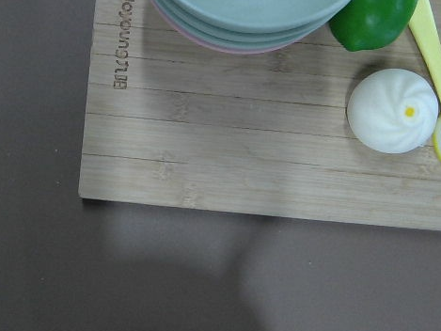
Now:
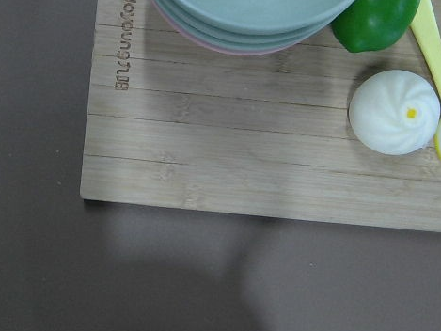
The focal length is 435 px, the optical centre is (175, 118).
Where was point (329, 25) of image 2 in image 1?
[327, 24]
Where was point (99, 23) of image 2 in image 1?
[97, 22]
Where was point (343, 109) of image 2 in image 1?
[342, 108]
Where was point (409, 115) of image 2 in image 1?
[407, 113]
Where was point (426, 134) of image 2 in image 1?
[424, 133]
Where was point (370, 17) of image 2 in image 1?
[368, 15]
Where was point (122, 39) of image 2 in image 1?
[120, 38]
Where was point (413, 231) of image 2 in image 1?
[412, 230]
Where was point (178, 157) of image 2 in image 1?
[176, 156]
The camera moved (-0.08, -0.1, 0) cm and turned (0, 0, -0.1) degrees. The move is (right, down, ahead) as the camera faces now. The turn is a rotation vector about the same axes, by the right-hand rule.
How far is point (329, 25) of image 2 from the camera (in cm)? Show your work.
Match in image 1: (327, 24)
Lens distortion: small
With the camera's turn undone = (327, 24) rotated by (0, 0, 0.1) degrees = (327, 24)
Parallax in x = 327 - 329 = -2 px, too small to triangulate
Depth by eye: about 32.1 cm
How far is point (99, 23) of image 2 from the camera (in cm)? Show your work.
Match in image 1: (97, 22)
Lens distortion: small
With the camera's turn undone = (97, 22) rotated by (0, 0, 0.1) degrees = (97, 22)
Parallax in x = 97 - 99 = -2 px, too small to triangulate
Depth by eye: about 32.4 cm
